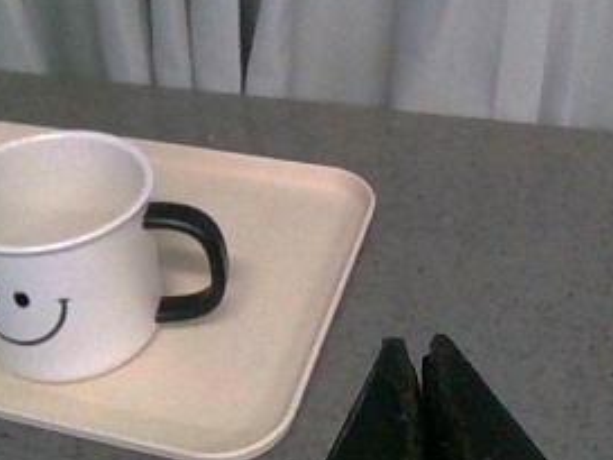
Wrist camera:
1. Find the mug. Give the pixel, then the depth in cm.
(x=57, y=254), 38.1 cm
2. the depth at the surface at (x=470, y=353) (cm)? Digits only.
44.5
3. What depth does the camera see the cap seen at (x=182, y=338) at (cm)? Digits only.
not in this picture
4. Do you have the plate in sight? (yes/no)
yes
